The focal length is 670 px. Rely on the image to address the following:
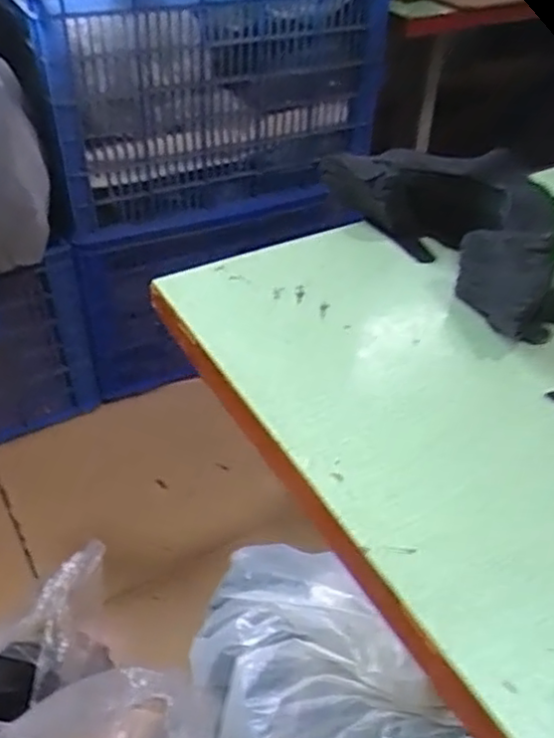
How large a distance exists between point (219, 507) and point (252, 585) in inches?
19.89

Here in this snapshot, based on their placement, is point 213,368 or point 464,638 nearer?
point 464,638

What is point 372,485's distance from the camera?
0.415m

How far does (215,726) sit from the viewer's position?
0.675m

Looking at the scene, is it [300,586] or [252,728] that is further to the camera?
[300,586]

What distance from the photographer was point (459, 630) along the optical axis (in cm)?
34.4

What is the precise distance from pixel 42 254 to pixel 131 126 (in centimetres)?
27.7

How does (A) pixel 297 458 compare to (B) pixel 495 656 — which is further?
(A) pixel 297 458

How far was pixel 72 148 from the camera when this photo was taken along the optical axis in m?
1.154

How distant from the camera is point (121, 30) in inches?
42.07

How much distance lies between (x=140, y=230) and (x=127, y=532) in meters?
0.581

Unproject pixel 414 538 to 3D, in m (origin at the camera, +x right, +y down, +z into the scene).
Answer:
(0.079, 0.097, 0.384)

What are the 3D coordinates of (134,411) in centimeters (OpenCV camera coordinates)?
(-30.4, 9.1, 143.4)

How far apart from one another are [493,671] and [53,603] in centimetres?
67.3

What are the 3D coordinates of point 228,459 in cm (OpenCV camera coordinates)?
(-9.6, 17.7, 131.6)

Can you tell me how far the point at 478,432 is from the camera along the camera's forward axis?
0.455 m

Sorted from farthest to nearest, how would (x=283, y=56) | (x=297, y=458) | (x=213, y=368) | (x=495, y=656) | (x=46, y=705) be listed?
(x=283, y=56) > (x=46, y=705) > (x=213, y=368) > (x=297, y=458) > (x=495, y=656)

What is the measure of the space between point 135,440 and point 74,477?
14.3 centimetres

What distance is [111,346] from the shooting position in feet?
4.527

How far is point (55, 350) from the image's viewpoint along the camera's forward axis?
1.355 meters

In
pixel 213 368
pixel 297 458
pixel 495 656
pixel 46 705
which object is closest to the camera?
pixel 495 656

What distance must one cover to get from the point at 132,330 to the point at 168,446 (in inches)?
9.62

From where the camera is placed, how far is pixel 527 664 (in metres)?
0.331
